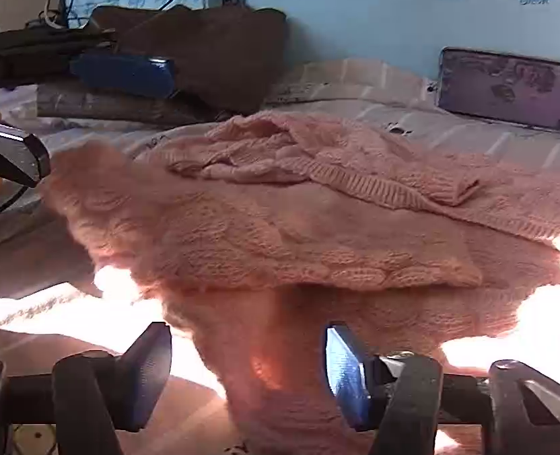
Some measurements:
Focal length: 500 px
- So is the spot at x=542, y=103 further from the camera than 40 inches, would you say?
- No
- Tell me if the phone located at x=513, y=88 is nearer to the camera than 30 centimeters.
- No
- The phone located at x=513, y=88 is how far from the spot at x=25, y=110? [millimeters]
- I get 542 millimeters.
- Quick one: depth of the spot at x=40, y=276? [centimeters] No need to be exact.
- 26 centimeters, roughly.
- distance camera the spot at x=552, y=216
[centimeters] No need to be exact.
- Maybe 26 centimeters.
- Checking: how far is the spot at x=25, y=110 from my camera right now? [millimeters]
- Somewhere near 525 millimeters.
